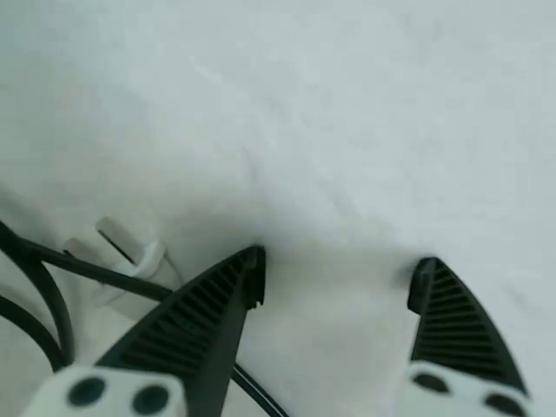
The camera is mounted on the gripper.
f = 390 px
Depth to point x=52, y=163, please. Answer in millimeters. A rough figure will do. 145
Do you think point x=367, y=22 or point x=21, y=141 is closer to the camera? point x=367, y=22
between point x=384, y=31 and point x=426, y=227 which is further from camera point x=426, y=227
Estimate the distance from the camera to point x=357, y=220. Answer in millimeters. A rough figure will do. 146
please estimate depth for point x=258, y=152
Answer in millimeters. A rough figure will do. 139
What's the length of the vector from point x=426, y=227 to point x=367, y=22? Answer in millimeters. A rough figure will do. 74
